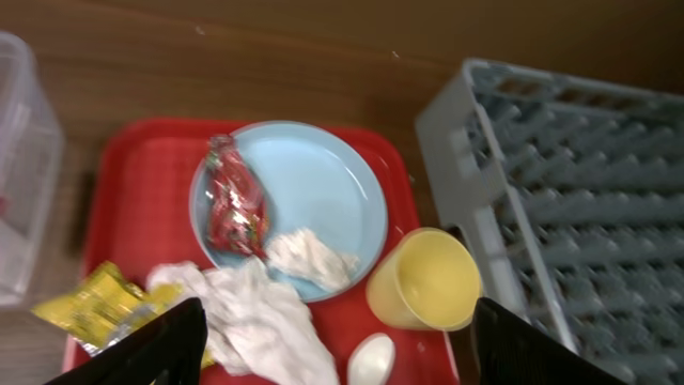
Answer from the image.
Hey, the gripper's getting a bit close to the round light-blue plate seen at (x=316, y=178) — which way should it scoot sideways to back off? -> right
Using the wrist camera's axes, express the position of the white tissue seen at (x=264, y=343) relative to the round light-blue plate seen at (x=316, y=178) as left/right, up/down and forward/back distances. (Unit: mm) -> left: 33, down: 133, back: 102
